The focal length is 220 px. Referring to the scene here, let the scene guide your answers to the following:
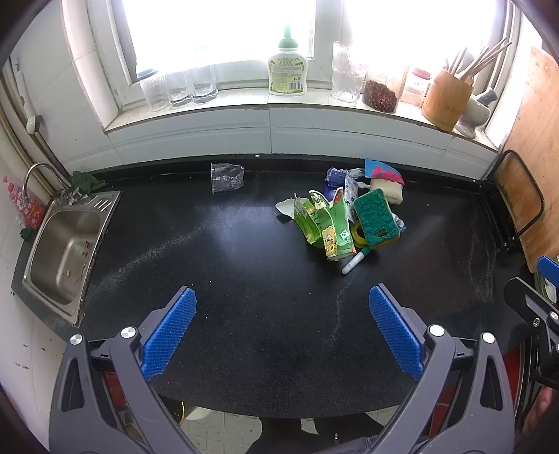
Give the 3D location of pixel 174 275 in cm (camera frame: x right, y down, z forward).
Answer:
(-20.3, 9.4, 37.0)

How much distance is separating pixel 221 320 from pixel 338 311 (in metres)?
0.200

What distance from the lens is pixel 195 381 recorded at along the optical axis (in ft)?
0.886

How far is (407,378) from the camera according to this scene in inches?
10.19

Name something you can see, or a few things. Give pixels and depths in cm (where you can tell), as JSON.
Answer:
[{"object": "steel sink", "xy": [66, 244]}, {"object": "white marker", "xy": [355, 262], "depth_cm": 37.1}, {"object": "soap bottle", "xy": [287, 70], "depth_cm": 33.1}, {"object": "clear plastic cup", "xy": [226, 178]}, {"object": "black counter", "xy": [245, 262], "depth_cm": 38.5}]

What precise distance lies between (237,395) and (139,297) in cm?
26.2

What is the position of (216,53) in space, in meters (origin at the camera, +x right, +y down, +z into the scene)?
(-0.142, -0.383, 0.344)

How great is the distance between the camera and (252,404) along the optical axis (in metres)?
0.253

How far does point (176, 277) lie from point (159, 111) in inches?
14.62

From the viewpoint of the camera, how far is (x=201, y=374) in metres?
0.277

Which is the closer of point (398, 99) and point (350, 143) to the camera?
point (398, 99)

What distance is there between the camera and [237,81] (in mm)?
401

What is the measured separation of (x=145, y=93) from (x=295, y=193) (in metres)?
0.427

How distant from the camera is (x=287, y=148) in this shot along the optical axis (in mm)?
469

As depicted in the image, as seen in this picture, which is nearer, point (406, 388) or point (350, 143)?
point (406, 388)

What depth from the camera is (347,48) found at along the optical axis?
0.279 meters

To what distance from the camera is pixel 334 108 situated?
36.8cm

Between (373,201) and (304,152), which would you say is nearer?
(373,201)
